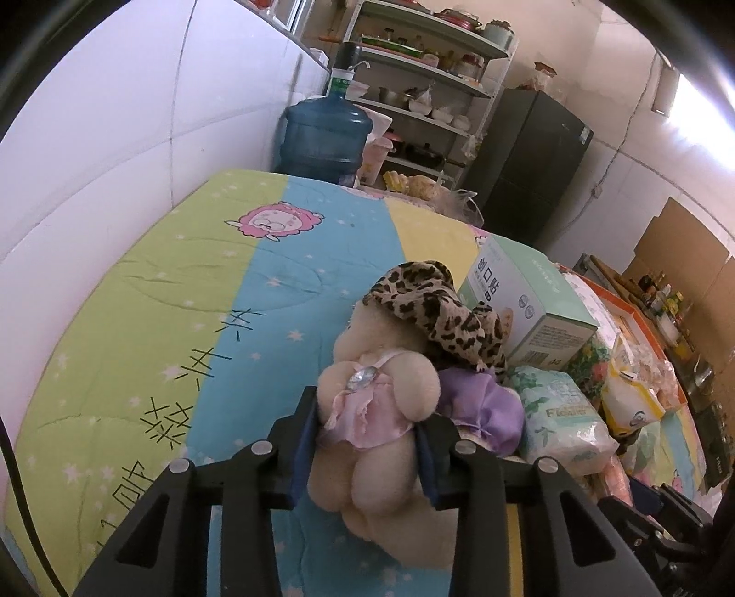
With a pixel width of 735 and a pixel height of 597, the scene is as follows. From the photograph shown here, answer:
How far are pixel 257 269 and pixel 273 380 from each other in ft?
0.30

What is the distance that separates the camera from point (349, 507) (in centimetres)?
8.7

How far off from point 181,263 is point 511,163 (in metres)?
1.90

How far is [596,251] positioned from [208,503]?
2.16 metres

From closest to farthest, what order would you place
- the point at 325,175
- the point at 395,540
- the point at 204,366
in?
the point at 395,540 → the point at 204,366 → the point at 325,175

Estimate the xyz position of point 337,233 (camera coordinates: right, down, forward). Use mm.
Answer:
(-25, -83, 254)

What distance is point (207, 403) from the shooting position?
0.12m

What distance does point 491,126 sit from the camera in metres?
1.55

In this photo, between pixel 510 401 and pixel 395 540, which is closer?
pixel 395 540

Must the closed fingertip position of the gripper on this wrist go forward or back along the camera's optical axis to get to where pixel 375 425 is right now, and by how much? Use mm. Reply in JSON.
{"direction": "back", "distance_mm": 44}

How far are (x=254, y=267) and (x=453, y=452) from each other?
0.18m

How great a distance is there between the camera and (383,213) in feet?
1.02

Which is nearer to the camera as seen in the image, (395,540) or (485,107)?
(395,540)

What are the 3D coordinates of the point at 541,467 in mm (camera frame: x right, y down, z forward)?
(51, 42, 62)

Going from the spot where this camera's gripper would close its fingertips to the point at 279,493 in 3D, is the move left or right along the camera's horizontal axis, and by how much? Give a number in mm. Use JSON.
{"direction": "left", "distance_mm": 22}

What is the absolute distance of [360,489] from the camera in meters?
0.08

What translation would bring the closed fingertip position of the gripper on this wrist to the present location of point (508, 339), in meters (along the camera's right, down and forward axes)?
(0.089, -0.024, 0.029)

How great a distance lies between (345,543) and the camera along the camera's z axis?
9.1 cm

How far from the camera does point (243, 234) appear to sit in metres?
0.22

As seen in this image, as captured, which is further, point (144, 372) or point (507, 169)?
point (507, 169)

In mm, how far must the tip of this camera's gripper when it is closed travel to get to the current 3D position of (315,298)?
81

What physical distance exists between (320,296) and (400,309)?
0.09 metres

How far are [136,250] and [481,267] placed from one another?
28.1 cm

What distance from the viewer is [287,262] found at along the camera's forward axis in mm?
205

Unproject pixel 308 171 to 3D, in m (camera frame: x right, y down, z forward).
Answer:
(-0.167, -0.441, 0.737)

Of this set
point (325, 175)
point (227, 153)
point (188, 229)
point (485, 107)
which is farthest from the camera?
point (485, 107)

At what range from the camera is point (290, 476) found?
6.7cm
